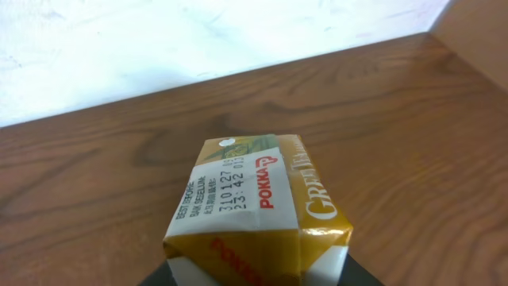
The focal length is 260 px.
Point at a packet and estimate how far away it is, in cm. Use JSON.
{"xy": [259, 229], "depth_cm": 6.0}
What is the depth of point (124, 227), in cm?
23.8
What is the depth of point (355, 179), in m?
0.295
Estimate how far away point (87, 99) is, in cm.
30.5
